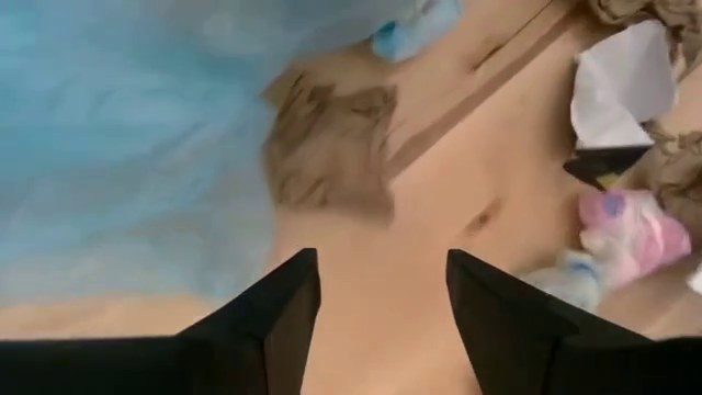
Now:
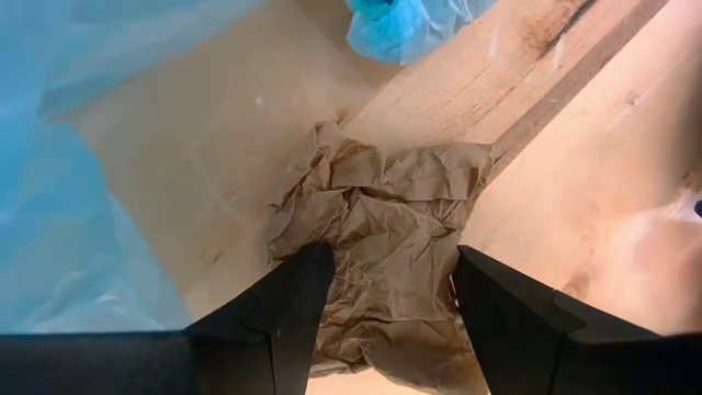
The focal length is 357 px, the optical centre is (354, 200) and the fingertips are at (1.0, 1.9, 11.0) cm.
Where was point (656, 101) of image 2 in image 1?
[537, 106]
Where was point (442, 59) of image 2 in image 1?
[416, 70]
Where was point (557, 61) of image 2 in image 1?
[480, 76]
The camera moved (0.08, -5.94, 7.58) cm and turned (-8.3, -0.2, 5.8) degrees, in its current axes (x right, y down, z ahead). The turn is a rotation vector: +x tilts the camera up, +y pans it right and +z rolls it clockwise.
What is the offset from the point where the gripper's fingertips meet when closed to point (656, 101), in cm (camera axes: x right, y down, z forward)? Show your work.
In image 1: (537, 106)
Lens distortion: small
Without the rotation = (537, 106) rotated by (8.3, 0.2, -5.8) degrees = (535, 28)
Disparity in x = 535 − 656 = -121 px
Pixels from centre = 535 − 354 = 181 px
Depth = (focal length × move right − pixels from centre × move ahead) ÷ disparity = (357 × 0.08 − 181 × 7.58) ÷ (-121) = (28.56 − 1371.98) ÷ (-121) = -1343.42 ÷ (-121) = 11.1 cm
Right of the camera ≈ 9.6 cm
Down from the camera ≈ -3.1 cm
Offset = (right, down, depth) − fingertips = (9.6, -3.1, 11.1) − (1.0, 1.9, 11.0) = (8.6, -5.0, 0.1) cm
If I closed now, would that point be between the fingertips? no
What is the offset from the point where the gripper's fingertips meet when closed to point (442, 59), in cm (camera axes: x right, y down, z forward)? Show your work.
In image 1: (416, 70)
Lens distortion: small
Without the rotation = (416, 70) rotated by (8.3, 0.2, -5.8) degrees = (404, 1)
Disparity in y = 1 − 59 = -58 px
Pixels from centre = 1 − 200 = -199 px
Depth = (focal length × move down − pixels from centre × move ahead) ÷ disparity = (357 × (-5.94) − (-199) × 7.58) ÷ (-58) = (-2120.58 − (-1508.42)) ÷ (-58) = -612.16 ÷ (-58) = 10.6 cm
Right of the camera = (x − centre x) × depth ÷ focal length = (442 − 354) × 10.6 ÷ 357 = 2.6 cm
Down from the camera = (y − centre y) × depth ÷ focal length = (59 − 200) × 10.6 ÷ 357 = -4.2 cm
Offset = (right, down, depth) − fingertips = (2.6, -4.2, 10.6) − (1.0, 1.9, 11.0) = (1.6, -6.1, -0.4) cm
If I closed now, would that point be between the fingertips? no
